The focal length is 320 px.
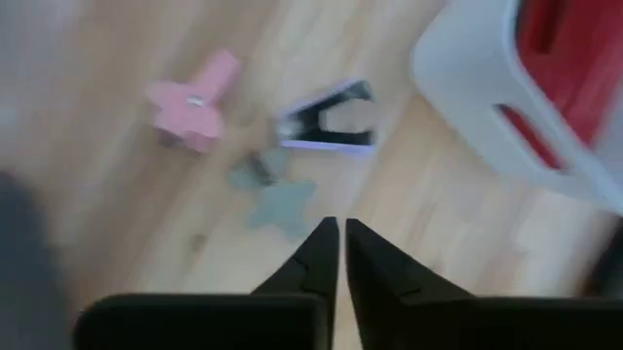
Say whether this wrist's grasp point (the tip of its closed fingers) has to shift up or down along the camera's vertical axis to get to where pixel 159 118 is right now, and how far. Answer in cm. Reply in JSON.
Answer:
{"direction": "up", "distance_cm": 4.3}

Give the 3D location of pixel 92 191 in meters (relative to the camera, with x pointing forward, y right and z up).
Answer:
(0.157, -0.109, -0.006)

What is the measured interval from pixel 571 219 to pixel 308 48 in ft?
0.836

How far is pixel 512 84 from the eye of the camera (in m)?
0.129

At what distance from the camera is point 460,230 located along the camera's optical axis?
0.229m

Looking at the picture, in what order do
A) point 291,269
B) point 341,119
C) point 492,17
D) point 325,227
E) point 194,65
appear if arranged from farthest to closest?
point 341,119
point 194,65
point 492,17
point 325,227
point 291,269

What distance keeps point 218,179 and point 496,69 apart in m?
0.142

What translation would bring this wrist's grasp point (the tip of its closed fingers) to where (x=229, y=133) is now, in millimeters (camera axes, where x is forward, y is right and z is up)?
(63, -56, 43)

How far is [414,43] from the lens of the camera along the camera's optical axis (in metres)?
0.195

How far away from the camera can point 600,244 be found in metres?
0.274

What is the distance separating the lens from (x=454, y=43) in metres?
0.158

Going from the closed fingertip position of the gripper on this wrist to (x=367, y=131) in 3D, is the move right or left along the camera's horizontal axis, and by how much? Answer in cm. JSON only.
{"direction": "right", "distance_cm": 2.0}

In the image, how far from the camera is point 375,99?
19.4cm

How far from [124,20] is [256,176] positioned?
9.8 cm

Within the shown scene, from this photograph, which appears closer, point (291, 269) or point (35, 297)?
point (291, 269)

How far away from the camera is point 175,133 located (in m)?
0.130

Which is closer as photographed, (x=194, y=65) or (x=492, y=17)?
(x=492, y=17)

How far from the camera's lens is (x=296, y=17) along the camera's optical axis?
0.567ft

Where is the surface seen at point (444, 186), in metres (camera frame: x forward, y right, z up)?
(0.218, 0.090, -0.005)

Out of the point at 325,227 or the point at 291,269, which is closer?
the point at 291,269

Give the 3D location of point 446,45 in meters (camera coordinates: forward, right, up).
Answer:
(0.164, 0.069, 0.069)

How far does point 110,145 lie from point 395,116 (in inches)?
6.27

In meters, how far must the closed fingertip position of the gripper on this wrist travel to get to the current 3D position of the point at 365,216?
0.098

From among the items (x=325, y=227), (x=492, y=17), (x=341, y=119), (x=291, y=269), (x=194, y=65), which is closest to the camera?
(x=291, y=269)

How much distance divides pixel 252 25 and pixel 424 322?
0.165 m

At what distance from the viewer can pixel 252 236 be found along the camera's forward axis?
0.185 meters

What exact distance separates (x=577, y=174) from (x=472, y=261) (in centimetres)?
11.1
